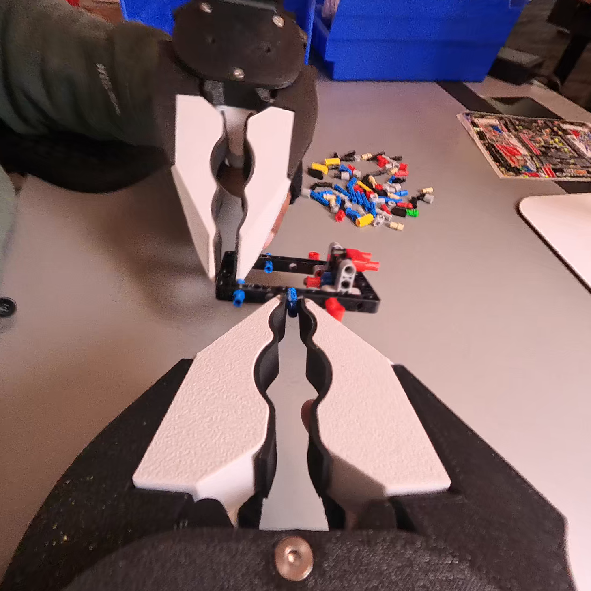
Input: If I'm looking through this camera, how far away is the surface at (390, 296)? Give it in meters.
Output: about 0.256 meters
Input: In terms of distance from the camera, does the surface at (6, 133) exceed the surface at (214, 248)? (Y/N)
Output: Y
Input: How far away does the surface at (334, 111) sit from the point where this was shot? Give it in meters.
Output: about 0.483 meters
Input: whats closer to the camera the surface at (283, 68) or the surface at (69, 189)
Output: the surface at (283, 68)
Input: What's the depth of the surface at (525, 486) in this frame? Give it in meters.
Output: about 0.059 meters
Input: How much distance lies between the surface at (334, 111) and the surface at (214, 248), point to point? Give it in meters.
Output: about 0.393 meters
